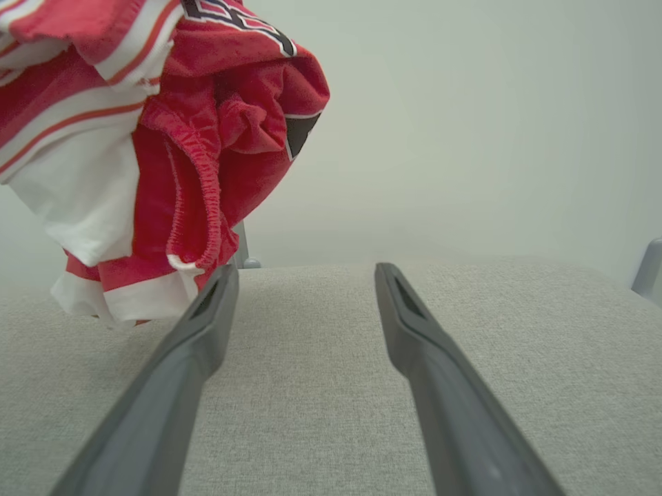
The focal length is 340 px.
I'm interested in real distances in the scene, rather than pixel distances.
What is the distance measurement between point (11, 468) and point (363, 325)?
11.66 inches

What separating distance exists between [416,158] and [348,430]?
57.2 centimetres

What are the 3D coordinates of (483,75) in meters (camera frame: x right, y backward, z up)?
(0.274, -0.640, 0.312)

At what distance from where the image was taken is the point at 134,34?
0.455 feet

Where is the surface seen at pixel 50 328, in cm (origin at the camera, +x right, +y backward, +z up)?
(-30.8, -34.0, -9.0)

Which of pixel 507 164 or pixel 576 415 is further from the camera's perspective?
pixel 507 164

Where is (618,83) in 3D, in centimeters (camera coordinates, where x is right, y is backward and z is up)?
(52.5, -65.6, 30.2)

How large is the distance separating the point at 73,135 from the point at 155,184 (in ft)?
0.161

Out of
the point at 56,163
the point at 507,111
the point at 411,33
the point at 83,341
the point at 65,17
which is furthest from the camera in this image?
the point at 507,111

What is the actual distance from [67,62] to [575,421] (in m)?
0.375

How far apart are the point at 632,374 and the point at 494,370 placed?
0.351 feet

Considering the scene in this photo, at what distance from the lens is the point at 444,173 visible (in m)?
0.713

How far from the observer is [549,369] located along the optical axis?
28.9cm

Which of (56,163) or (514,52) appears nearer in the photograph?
(56,163)

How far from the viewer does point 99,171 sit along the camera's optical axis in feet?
0.590

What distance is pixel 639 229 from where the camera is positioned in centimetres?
78.3

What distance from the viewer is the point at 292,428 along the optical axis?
0.238 m

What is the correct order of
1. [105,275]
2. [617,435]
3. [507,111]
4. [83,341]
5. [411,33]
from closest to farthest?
1. [105,275]
2. [617,435]
3. [83,341]
4. [411,33]
5. [507,111]

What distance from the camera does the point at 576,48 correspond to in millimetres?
628

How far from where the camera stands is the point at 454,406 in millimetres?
66

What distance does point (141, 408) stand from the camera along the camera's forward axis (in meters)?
0.059

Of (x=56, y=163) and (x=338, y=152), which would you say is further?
(x=338, y=152)

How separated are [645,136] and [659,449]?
70.7 centimetres
